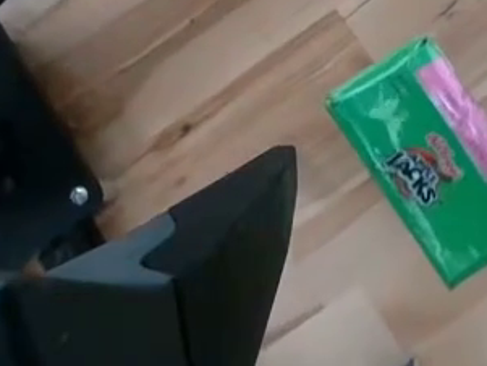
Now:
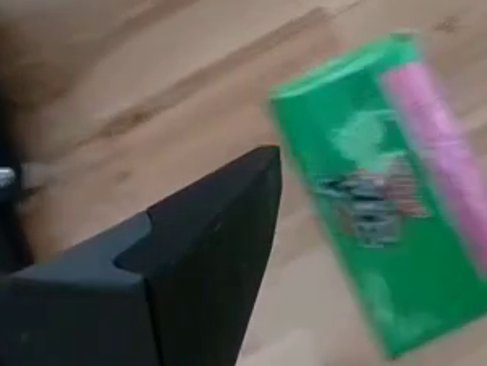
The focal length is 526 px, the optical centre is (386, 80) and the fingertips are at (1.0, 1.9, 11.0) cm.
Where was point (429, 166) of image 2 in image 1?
[461, 138]
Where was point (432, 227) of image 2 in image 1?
[469, 184]
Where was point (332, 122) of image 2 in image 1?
[379, 114]
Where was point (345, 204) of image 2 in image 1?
[399, 176]
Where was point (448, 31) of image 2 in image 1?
[449, 17]
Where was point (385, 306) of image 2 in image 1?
[441, 247]
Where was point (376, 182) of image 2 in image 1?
[420, 156]
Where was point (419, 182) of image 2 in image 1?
[455, 151]
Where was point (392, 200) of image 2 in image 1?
[435, 167]
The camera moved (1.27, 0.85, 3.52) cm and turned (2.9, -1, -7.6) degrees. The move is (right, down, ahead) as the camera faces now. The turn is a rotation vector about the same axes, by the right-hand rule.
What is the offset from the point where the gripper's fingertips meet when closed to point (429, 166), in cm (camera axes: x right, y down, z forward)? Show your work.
Match in image 1: (461, 138)
Lens distortion: small
Without the rotation = (461, 138) rotated by (-2.9, 1, 7.6) degrees = (461, 175)
Parallax in x = 461 - 429 = 32 px
Pixels from centre = 461 - 386 = 75 px
Depth = (focal length * move right - pixels from centre * move ahead) / parallax = (526 * 1.27 - 75 * 3.52) / 32 = (668.02 - 264) / 32 = 404.02 / 32 = 12.6 cm
Right of the camera = (x - centre x) * depth / focal length = (429 - 386) * 12.6 / 526 = 1.0 cm
Down from the camera = (y - centre y) * depth / focal length = (166 - 80) * 12.6 / 526 = 2.1 cm
Offset = (right, down, depth) - fingertips = (1.0, 2.1, 12.6) - (1.0, 1.9, 11.0) = (0.0, 0.2, 1.6) cm
Between the fingers? maybe
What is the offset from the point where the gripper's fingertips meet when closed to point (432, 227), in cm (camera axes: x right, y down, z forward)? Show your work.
Match in image 1: (469, 184)
Lens distortion: small
Without the rotation = (469, 184) rotated by (-2.9, 1, 7.6) degrees = (463, 223)
Parallax in x = 463 - 432 = 31 px
Pixels from centre = 463 - 386 = 77 px
Depth = (focal length * move right - pixels from centre * move ahead) / parallax = (526 * 1.27 - 77 * 3.52) / 31 = (668.02 - 271.04) / 31 = 396.98 / 31 = 12.8 cm
Right of the camera = (x - centre x) * depth / focal length = (432 - 386) * 12.8 / 526 = 1.1 cm
Down from the camera = (y - centre y) * depth / focal length = (227 - 80) * 12.8 / 526 = 3.6 cm
Offset = (right, down, depth) - fingertips = (1.1, 3.6, 12.8) - (1.0, 1.9, 11.0) = (0.1, 1.7, 1.8) cm
Between the fingers? no
